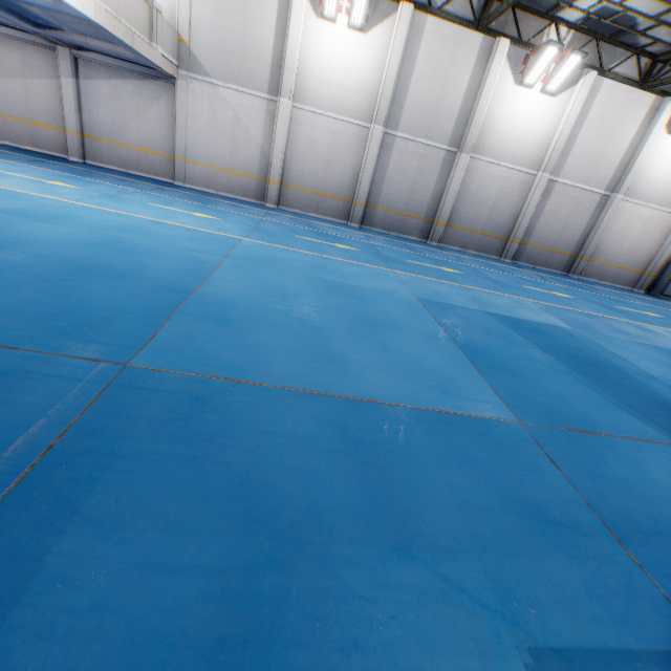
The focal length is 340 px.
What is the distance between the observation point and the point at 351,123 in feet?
46.0

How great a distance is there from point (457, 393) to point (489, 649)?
2.49m

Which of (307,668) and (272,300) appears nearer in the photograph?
(307,668)

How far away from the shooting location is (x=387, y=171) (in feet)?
49.0

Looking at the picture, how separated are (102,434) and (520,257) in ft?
62.6

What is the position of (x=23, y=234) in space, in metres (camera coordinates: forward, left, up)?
(5.28, 4.91, 1.59)

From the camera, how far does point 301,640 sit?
1549 millimetres

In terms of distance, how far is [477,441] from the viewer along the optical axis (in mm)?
3182

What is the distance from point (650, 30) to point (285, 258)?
54.3 feet

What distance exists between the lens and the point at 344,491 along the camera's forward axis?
234 cm

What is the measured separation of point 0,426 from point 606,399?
650 cm

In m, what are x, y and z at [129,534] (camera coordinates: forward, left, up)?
(1.78, 1.09, -1.05)

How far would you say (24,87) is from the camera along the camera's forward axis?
508 inches

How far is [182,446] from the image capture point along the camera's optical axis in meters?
2.37

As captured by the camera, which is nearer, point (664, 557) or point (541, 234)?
point (664, 557)

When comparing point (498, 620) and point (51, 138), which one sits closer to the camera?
point (498, 620)

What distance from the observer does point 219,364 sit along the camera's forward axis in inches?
132

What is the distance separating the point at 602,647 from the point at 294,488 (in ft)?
6.23

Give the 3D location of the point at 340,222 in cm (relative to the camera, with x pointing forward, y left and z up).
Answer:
(1574, -22, 529)

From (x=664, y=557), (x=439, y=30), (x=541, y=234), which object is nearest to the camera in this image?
(x=664, y=557)

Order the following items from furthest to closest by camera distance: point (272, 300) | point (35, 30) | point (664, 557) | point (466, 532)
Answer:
point (35, 30)
point (272, 300)
point (664, 557)
point (466, 532)

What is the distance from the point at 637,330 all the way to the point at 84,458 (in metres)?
12.4

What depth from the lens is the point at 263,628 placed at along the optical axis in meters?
1.55
